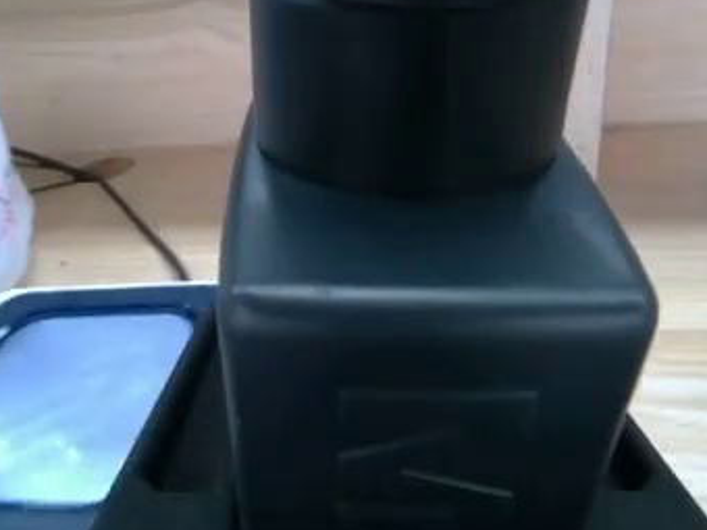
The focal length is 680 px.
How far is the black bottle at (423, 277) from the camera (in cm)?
5.9
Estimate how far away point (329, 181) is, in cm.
6.9
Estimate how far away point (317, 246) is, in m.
0.06
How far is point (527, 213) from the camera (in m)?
0.07
